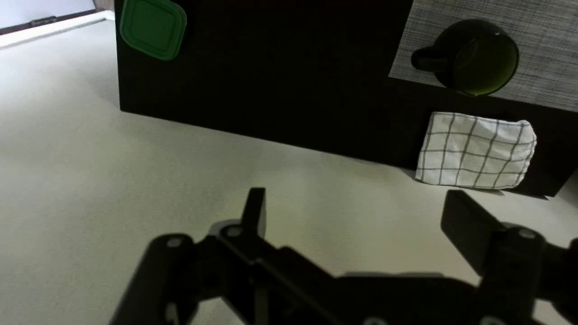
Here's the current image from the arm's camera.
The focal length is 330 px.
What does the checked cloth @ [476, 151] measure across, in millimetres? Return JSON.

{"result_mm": 144}

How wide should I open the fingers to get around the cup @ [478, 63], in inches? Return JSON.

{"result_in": 4.9}

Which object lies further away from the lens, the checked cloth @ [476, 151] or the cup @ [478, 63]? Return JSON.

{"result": "checked cloth"}

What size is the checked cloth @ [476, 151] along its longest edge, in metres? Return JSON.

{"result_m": 0.204}

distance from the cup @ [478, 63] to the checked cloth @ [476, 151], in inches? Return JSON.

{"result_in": 8.0}

